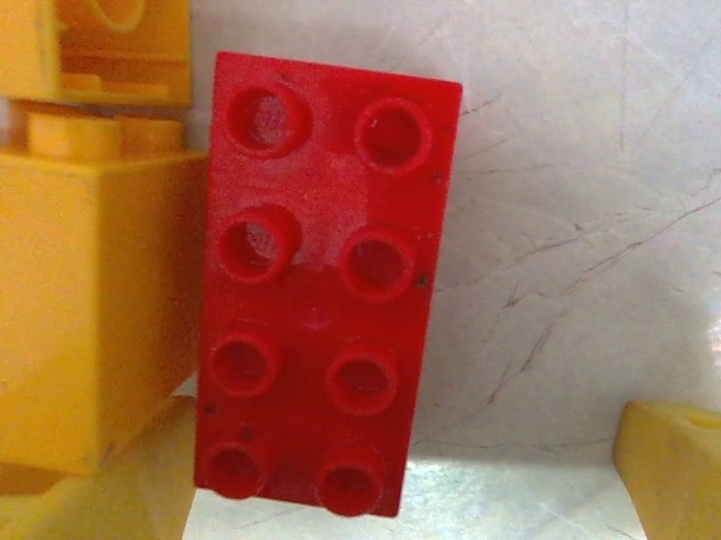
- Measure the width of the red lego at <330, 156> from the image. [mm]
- 31 mm.
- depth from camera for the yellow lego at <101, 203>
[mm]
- 57 mm.
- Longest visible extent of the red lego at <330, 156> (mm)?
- 62 mm.
